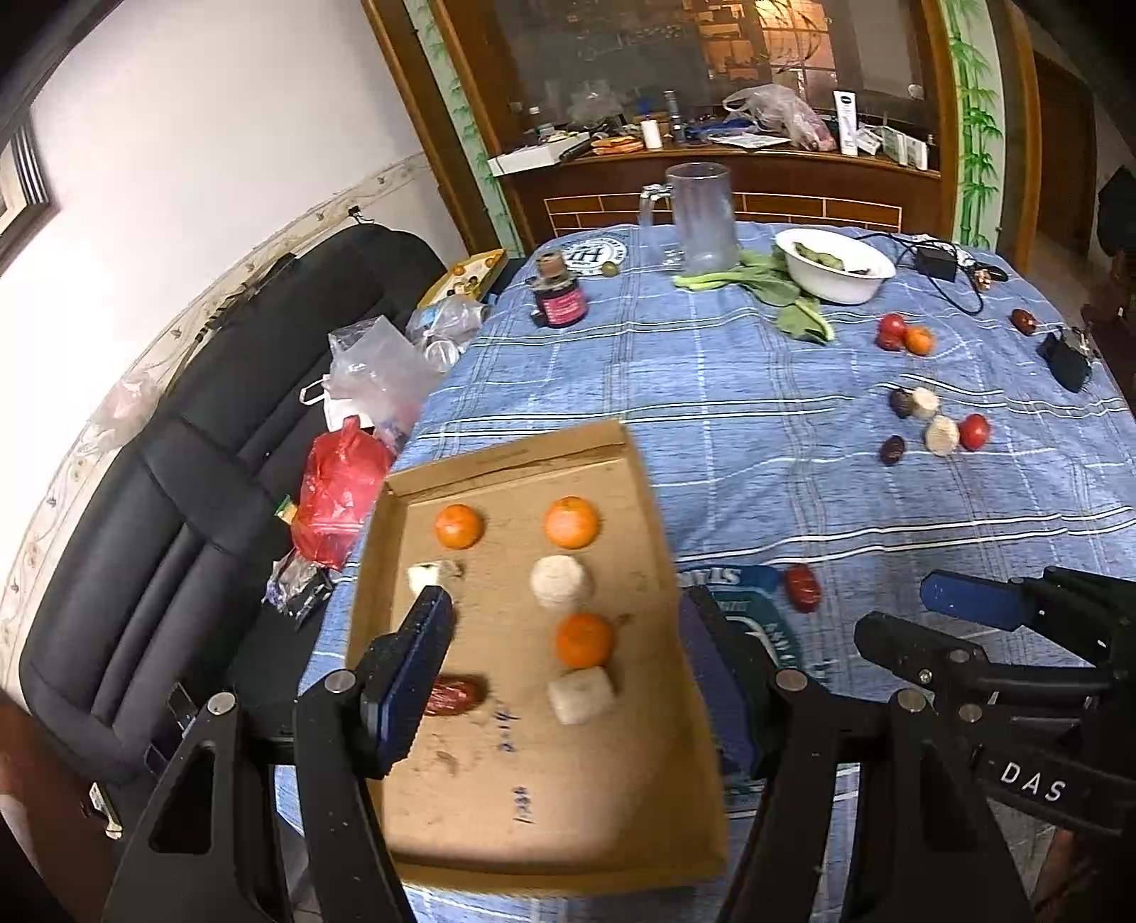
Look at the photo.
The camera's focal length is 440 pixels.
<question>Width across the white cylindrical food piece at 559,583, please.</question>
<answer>3.5 centimeters.</answer>
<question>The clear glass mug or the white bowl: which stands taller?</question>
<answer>The clear glass mug.</answer>
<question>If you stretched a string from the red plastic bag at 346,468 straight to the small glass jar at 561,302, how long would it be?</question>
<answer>47.5 centimeters.</answer>
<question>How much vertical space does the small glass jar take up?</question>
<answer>8.3 centimeters.</answer>
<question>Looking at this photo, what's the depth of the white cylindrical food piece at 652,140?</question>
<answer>82.9 centimeters.</answer>
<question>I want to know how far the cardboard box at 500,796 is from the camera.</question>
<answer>20.0 centimeters.</answer>
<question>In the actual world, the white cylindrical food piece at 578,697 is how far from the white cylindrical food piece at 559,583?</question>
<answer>7.0 centimeters.</answer>
